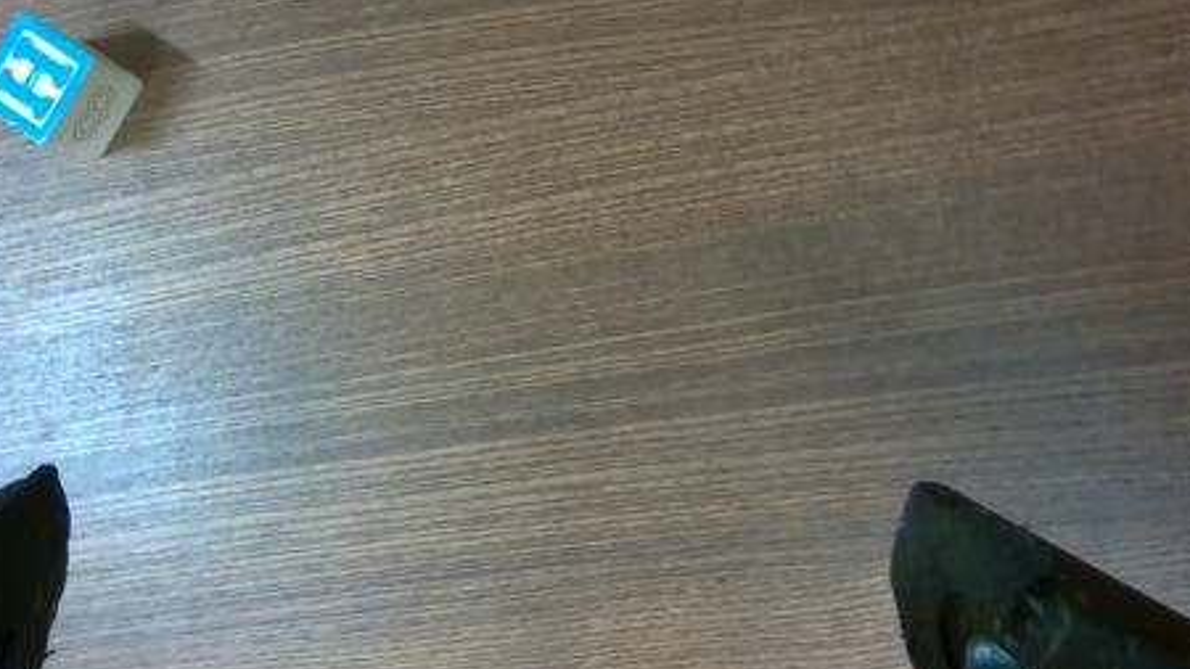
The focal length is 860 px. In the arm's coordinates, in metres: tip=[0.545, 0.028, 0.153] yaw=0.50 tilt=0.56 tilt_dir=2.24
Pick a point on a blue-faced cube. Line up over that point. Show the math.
Blue-faced cube: at (56, 91)
Going straight down, the gripper lands at: (540, 394)
Offset right in the image ≈ -0.140 m
Offset up in the image ≈ 0.086 m
Image right, in the arm's axes = (cos(yaw), sin(yaw)) = (cos(0.50), sin(0.50)) = (0.878, 0.479)
Image up, in the arm's axes = (-sin(yaw), cos(yaw)) = (-0.479, 0.878)
Move = offset right × image right + offset up × image up = -0.140 × (0.878, 0.479) + 0.086 × (-0.479, 0.878) = (-0.164, 0.008) m
Target = tip + move = (0.545, 0.028) + (-0.164, 0.008) = (0.381, 0.036) m
Distance to move = √((-0.164)² + 0.008²) = 0.164 m
Lined up before moving (within 0.02 m)? 0.164 ≥ 0.02, so no
